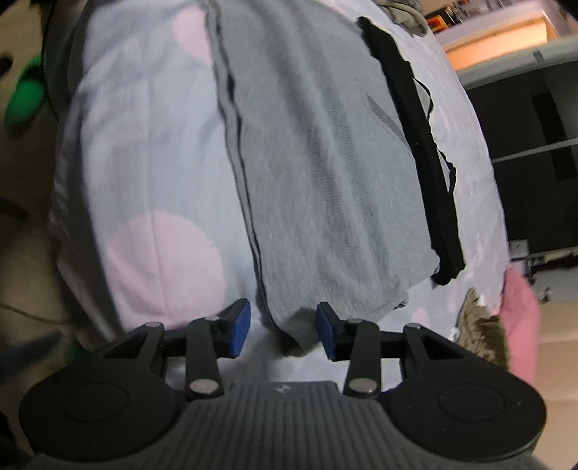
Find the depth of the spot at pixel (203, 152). 13.9 cm
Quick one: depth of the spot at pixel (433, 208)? 31.4 cm
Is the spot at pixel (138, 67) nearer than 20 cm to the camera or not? Yes
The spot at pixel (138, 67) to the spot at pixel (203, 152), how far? 7.1 cm
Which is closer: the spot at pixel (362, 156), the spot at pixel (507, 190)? The spot at pixel (362, 156)
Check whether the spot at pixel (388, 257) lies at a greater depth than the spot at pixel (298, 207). Yes
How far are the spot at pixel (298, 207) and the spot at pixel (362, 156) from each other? 9.2 cm
